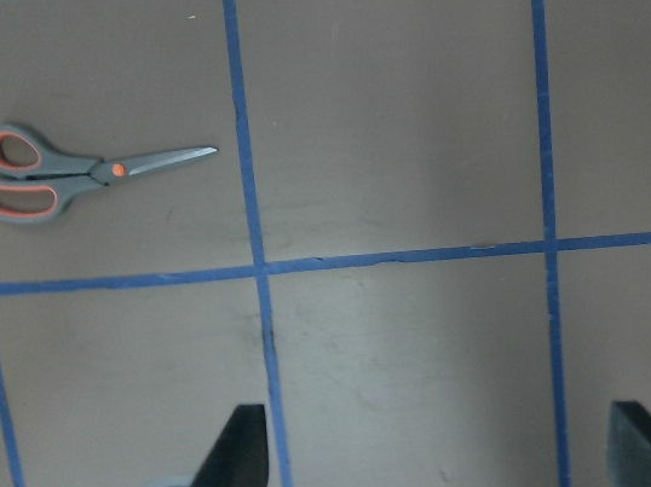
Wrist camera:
Q1. Compute the depth of the scissors in camera coordinates. (Unit: inches) Round it.
A1. 17

Q2. From the wrist camera, does the scissors show up left or right of the gripper?
A2. left

Q3. in my own camera frame should I move up or down so I'm pointing straight at the scissors
A3. up

